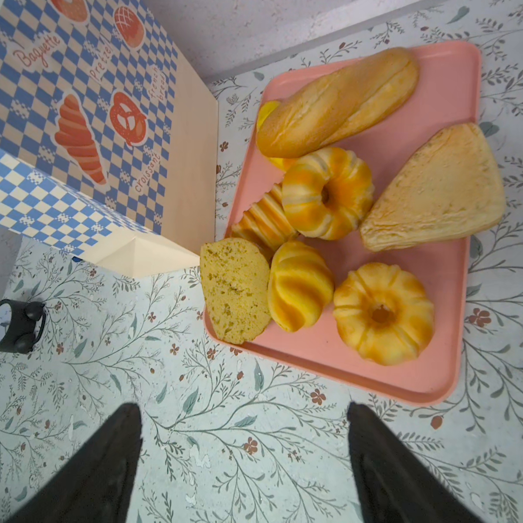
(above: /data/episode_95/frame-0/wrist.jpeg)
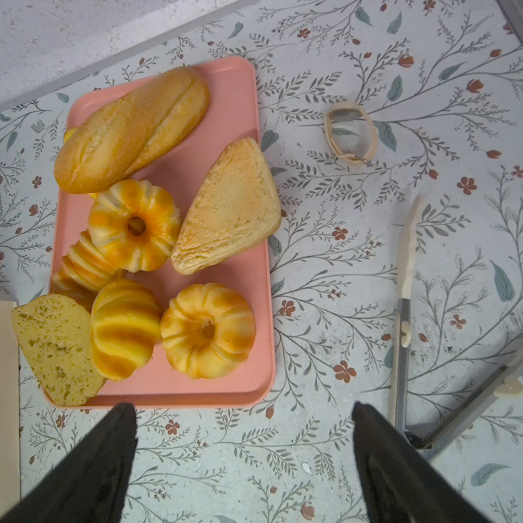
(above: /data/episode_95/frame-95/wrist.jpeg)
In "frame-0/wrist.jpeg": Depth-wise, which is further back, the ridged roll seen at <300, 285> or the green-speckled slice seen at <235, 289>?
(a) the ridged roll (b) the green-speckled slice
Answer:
(b) the green-speckled slice
